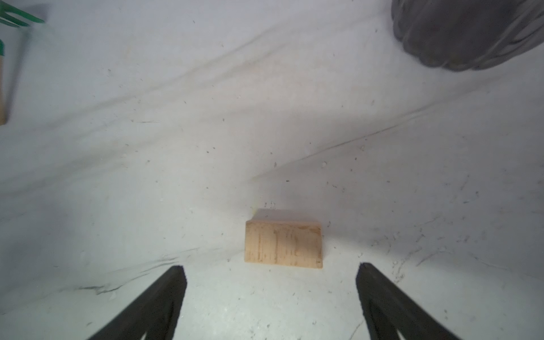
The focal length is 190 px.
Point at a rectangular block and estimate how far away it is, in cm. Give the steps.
Position in the image: (283, 245)
Edge pixels: (245, 242), (321, 245)
Size in the image = sqrt((321 - 245)^2 + (245 - 242)^2) = 76 px
Actual size ≈ 5.9 cm
Depth = focal length * actual size / size in the image = 190 * 5.9 / 76 = 14.8 cm
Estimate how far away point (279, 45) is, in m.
0.19
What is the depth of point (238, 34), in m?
0.20
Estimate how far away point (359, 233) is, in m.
0.15
